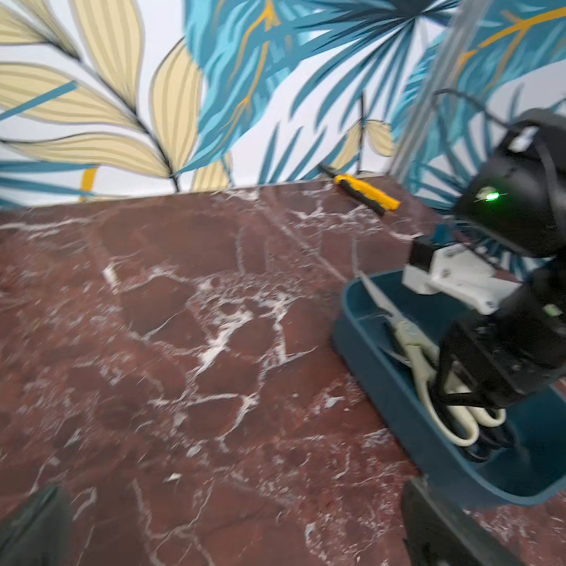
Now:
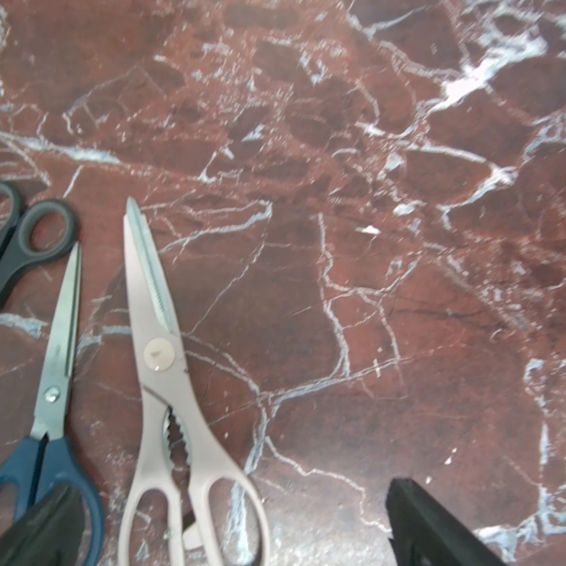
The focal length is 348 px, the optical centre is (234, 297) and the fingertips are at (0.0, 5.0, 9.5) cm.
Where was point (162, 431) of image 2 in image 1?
out of view
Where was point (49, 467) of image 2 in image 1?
out of view
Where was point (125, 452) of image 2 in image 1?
out of view
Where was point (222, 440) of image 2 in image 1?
out of view
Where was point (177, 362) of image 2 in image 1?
out of view
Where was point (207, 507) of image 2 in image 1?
out of view
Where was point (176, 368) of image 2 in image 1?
out of view
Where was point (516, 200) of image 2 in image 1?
[263, 413]
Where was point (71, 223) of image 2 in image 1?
out of view
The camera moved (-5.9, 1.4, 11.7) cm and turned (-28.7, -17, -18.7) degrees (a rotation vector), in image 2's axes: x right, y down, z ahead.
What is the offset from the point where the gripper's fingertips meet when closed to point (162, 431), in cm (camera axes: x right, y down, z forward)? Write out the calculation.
In image 1: out of view, so can't triangulate
Depth by eye ~ 18.3 cm
Right of the camera ~ -3.8 cm
Down from the camera ~ 6.6 cm
From the fingertips = (right, down, depth) - fingertips = (-3.8, 6.6, 18.3) - (0.0, 5.0, 9.5) = (-3.8, 1.6, 8.8) cm
Would the fingertips close on that exact spot? no
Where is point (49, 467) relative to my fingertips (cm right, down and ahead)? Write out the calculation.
In image 1: out of view, so can't triangulate
Depth by eye ~ 17.0 cm
Right of the camera ~ -9.0 cm
Down from the camera ~ 7.8 cm
From the fingertips = (right, down, depth) - fingertips = (-9.0, 7.8, 17.0) - (0.0, 5.0, 9.5) = (-9.0, 2.8, 7.5) cm
Would the fingertips close on that exact spot? no
